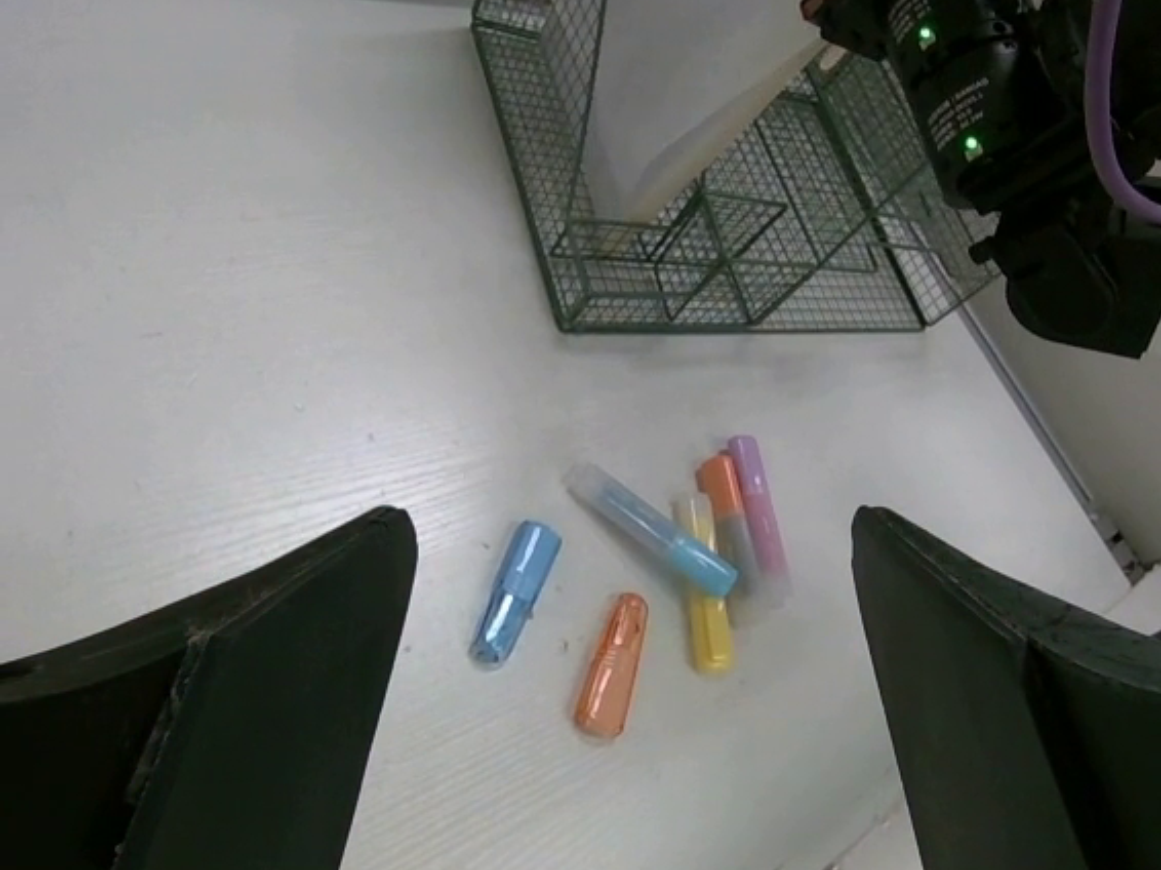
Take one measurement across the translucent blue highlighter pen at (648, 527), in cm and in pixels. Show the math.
Physical size ≈ 12.2 cm
Edges: (573, 470), (730, 589)
Size in the image = √((730 - 573)² + (589 - 470)²) = 197 px
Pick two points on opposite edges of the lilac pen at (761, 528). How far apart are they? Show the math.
Physical size ≈ 12.2 cm
Edges: (747, 436), (774, 608)
Size in the image = √((774 - 747)² + (608 - 436)²) = 174 px
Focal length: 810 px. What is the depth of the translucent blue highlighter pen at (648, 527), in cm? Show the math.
Depth = focal length × physical size / size in the image = 810 × 12.2 / 197 = 50.2 cm
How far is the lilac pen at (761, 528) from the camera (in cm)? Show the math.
Depth = focal length × physical size / size in the image = 810 × 12.2 / 174 = 56.8 cm
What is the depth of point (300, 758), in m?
0.103
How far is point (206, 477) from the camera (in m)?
0.405
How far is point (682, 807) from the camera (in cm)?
44.9
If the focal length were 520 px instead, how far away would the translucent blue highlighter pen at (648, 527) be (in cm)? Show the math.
Depth = focal length × physical size / size in the image = 520 × 12.2 / 197 = 32.2 cm
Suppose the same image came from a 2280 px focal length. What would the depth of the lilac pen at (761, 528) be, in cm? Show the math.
Depth = focal length × physical size / size in the image = 2280 × 12.2 / 174 = 159.9 cm
